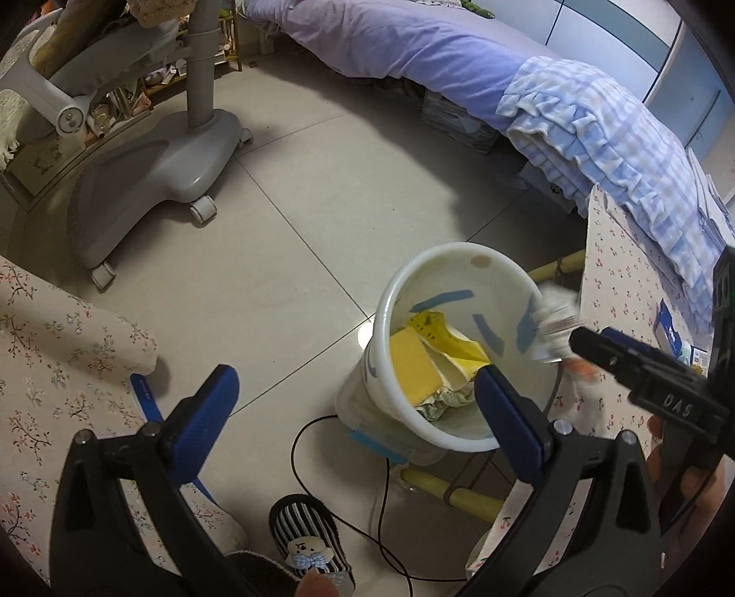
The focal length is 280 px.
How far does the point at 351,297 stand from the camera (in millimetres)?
551

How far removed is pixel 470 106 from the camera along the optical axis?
525 millimetres

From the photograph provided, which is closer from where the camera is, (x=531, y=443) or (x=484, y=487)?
(x=531, y=443)

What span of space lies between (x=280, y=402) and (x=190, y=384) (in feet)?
0.592

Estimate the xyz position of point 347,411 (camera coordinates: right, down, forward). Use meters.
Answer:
(-0.012, 0.161, 0.349)

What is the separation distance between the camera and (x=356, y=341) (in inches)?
20.33

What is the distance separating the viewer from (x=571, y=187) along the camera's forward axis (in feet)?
1.454

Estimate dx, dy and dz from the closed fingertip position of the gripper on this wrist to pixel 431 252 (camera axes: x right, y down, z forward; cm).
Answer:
(6.5, -6.7, 10.7)

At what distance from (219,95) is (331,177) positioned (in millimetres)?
745

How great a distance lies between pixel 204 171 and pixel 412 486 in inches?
30.60

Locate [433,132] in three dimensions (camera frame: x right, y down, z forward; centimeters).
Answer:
(26.2, -53.1, 82.6)

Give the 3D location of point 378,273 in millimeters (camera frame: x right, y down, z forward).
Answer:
(45, -32, 580)

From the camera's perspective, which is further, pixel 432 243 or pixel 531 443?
pixel 432 243

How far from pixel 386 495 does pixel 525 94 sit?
0.780 meters

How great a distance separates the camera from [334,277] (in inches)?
22.29

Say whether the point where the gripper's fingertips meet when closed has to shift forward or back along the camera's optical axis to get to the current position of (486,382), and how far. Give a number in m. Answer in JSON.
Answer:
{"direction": "back", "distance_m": 0.034}

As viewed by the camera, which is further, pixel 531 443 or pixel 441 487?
pixel 441 487

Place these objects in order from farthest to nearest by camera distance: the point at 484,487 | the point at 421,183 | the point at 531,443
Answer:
the point at 421,183 > the point at 484,487 > the point at 531,443

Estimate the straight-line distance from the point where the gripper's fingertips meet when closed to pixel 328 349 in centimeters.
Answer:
38.4

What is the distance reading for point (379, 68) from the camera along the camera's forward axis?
2.148ft

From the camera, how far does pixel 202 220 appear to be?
22.37 inches

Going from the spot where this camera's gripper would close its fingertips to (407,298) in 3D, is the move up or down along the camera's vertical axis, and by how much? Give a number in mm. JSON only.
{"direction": "up", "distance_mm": 24}

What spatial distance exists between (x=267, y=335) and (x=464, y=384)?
0.355 m

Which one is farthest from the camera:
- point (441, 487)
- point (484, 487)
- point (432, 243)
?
point (432, 243)

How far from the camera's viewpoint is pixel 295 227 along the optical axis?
1.989ft

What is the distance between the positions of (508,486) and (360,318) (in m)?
0.489

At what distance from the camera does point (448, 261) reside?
10.15 inches
